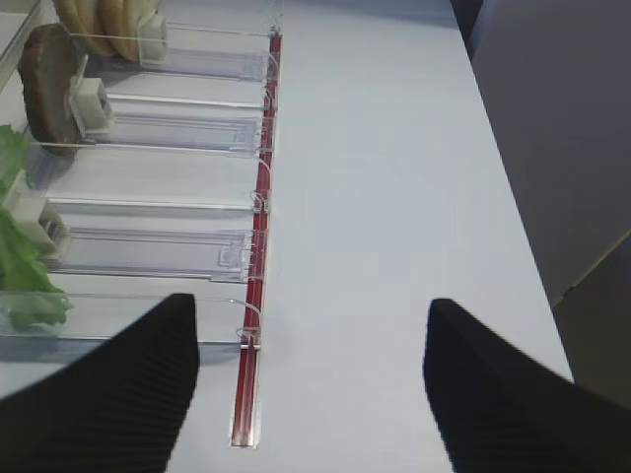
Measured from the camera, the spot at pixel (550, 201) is 73 cm away.
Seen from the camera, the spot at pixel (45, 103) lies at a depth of 31 cm.
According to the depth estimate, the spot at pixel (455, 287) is 33 cm from the camera.
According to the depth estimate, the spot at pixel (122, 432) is 8 cm from the camera.
